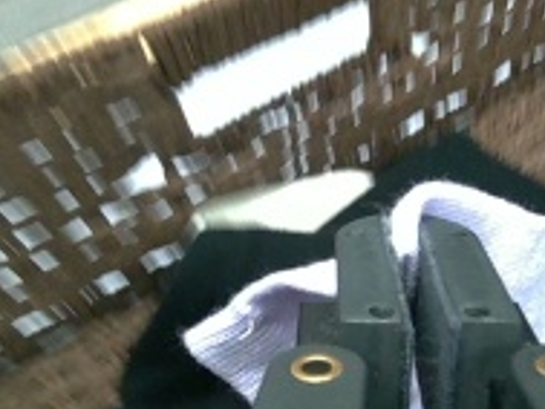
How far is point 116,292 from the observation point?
25.3cm

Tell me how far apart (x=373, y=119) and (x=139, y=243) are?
106mm

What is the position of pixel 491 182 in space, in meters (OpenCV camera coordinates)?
(0.087, -0.009, 0.242)

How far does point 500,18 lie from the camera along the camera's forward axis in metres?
0.261

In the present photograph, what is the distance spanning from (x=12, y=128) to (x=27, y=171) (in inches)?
0.64

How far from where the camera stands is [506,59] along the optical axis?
281 millimetres

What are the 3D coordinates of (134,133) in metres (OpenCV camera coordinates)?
(-0.044, -0.022, 0.208)

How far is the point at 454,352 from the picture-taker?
7.6cm

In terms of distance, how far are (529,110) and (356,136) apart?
92 millimetres

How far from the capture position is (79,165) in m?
0.205

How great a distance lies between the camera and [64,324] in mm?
250

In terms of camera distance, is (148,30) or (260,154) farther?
(260,154)

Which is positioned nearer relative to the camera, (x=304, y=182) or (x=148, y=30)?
(x=148, y=30)

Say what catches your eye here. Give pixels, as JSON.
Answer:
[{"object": "black cloth", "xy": [157, 364]}]

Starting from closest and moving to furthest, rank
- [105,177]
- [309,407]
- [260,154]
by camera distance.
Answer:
[309,407]
[105,177]
[260,154]

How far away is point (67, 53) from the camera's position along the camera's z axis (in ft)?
0.595

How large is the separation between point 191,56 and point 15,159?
0.200ft

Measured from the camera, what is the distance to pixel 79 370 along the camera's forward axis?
0.793 ft
